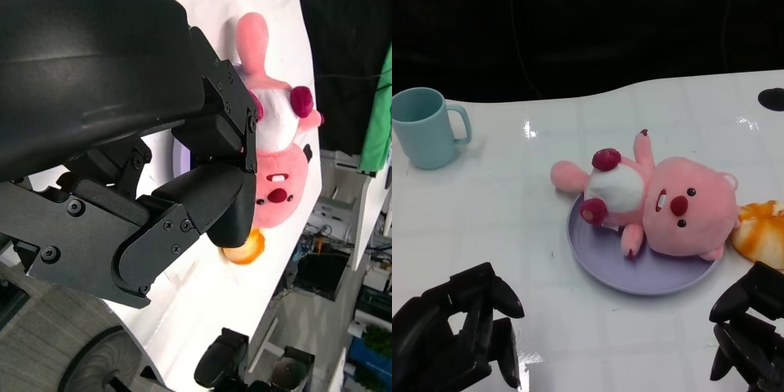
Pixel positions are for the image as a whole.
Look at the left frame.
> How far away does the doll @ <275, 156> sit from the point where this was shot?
0.366 m
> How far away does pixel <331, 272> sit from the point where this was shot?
2.664 m
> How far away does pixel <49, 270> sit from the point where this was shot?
0.080 m
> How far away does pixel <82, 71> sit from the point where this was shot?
0.063 m
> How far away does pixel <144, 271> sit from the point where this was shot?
0.099 m
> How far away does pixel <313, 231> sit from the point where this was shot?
2.656 m
